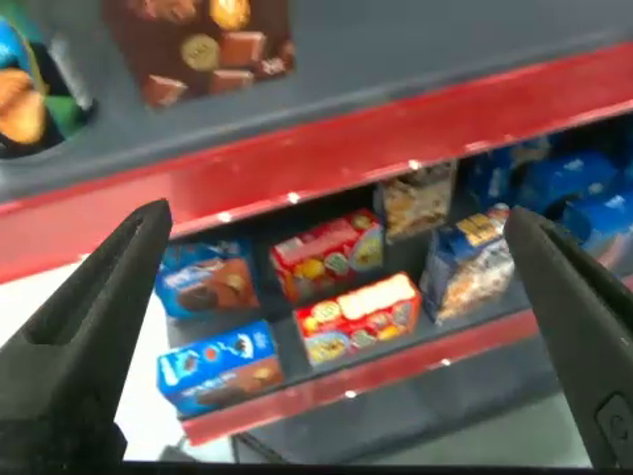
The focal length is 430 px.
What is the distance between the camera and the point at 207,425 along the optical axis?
548 millimetres

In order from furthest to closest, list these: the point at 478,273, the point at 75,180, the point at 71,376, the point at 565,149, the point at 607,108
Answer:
the point at 565,149
the point at 478,273
the point at 607,108
the point at 75,180
the point at 71,376

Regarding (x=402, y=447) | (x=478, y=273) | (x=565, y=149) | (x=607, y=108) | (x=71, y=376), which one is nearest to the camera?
(x=71, y=376)

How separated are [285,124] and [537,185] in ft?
1.54

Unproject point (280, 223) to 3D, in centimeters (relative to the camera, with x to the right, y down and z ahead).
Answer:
(-5.6, -2.1, 65.6)

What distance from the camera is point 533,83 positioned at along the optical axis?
251 millimetres

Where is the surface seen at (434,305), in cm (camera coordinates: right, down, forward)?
(15.6, 9.0, 57.3)

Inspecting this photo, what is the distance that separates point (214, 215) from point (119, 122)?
77 millimetres

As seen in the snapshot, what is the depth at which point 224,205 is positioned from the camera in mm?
242

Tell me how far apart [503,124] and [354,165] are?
3.66 inches

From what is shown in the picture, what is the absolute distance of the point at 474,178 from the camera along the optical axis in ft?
2.25

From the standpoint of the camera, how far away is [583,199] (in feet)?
1.85

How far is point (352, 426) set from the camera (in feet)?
2.98

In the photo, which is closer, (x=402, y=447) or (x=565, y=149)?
(x=565, y=149)

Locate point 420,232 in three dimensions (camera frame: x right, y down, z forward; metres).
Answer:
(0.164, -0.007, 0.688)

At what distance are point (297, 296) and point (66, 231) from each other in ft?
1.36

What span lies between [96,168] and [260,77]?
0.10 m

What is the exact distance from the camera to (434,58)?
258mm

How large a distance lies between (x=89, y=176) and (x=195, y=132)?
2.43 inches

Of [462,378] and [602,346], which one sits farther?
[462,378]

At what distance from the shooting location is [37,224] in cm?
22.8

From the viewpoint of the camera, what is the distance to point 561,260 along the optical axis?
0.10 meters

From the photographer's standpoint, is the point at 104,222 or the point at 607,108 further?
the point at 607,108
